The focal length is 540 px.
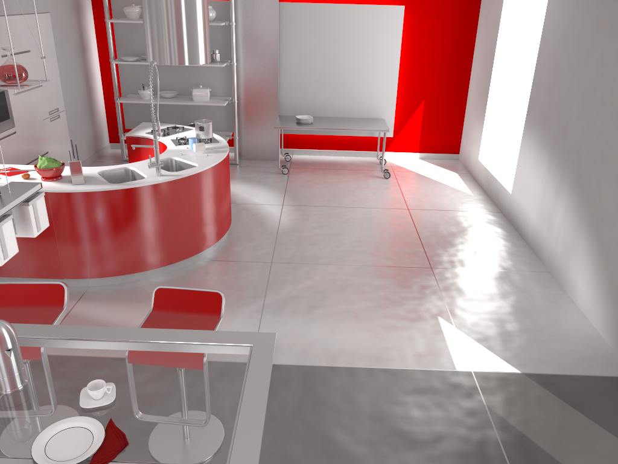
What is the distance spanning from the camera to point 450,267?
5.03 m

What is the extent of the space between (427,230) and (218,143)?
2421 millimetres

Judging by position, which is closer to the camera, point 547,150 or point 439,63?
point 547,150

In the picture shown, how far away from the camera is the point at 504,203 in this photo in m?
6.27

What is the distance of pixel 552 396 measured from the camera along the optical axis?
11.3ft

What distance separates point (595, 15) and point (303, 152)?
474cm

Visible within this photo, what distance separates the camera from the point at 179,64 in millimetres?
5187

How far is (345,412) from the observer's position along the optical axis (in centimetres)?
326

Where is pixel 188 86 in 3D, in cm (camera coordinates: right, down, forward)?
(-174, -211, 773)

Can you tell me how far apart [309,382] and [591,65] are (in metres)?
3.39

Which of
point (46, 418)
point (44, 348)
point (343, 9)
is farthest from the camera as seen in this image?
point (343, 9)

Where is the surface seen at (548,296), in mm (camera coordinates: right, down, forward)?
(2055, 556, 4585)

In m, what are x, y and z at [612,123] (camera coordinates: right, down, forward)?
(2.28, -0.81, 4.02)

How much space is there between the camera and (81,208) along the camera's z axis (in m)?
4.23

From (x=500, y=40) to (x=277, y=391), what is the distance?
17.8 feet

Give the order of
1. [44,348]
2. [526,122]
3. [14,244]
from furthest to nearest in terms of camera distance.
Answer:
[526,122]
[44,348]
[14,244]

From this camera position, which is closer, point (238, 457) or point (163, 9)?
point (238, 457)

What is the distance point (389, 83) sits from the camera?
7650 mm

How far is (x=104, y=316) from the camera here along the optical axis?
414 cm

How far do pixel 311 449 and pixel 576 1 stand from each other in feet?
14.1

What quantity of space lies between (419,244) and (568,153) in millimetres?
1610

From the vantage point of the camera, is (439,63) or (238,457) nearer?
(238,457)

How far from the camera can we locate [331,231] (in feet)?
18.8
